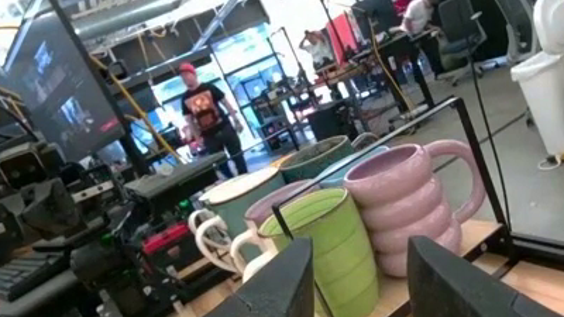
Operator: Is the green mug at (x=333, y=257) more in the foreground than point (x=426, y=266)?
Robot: No.
